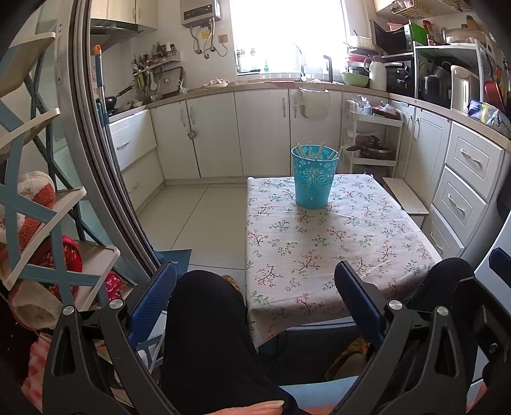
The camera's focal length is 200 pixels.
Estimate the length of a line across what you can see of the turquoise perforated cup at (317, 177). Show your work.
Real size ≈ 10.9 cm
Edges: (294, 178), (333, 177)
Size in the image = √((333 - 294)² + (178 - 177)²) = 39 px
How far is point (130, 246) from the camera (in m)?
0.501
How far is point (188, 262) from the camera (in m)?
0.976
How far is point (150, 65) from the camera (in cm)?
136.5
